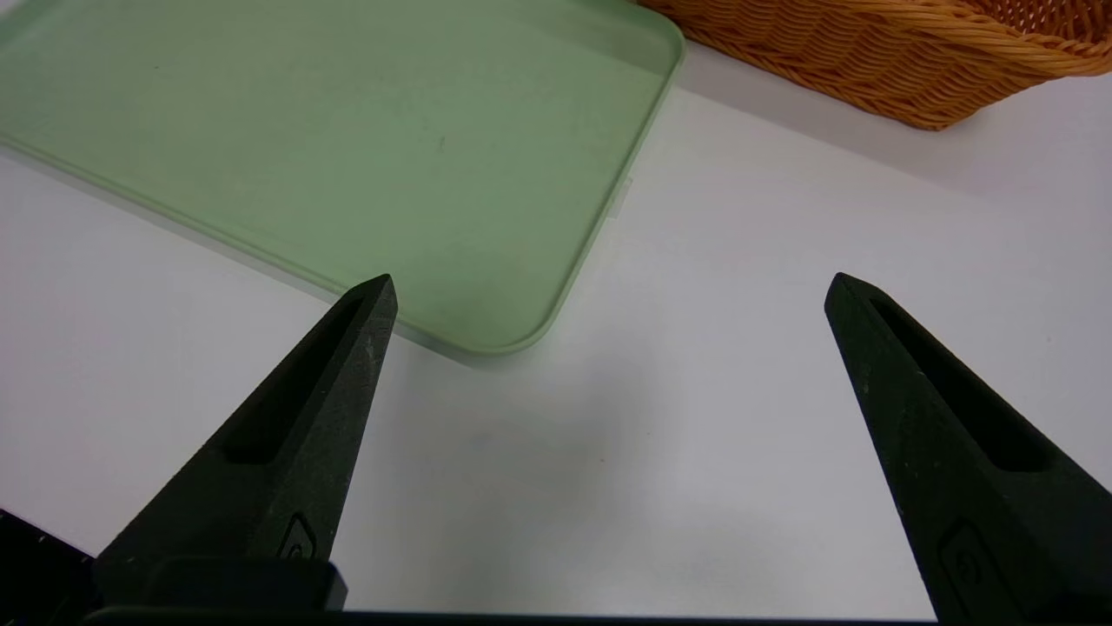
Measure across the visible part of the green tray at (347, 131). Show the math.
True size ≈ 30.0 cm
Edges: (77, 176), (626, 176)
Size in pixels = 626 - 77 = 549 px
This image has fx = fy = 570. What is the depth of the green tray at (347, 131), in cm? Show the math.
Distance = focal length × true size / size in pixels = 570 × 30.0 / 549 = 31.1 cm
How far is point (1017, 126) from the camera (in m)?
0.37
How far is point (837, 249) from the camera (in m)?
0.32
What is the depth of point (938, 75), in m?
0.31
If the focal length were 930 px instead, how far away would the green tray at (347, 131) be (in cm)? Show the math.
Distance = focal length × true size / size in pixels = 930 × 30.0 / 549 = 50.8 cm
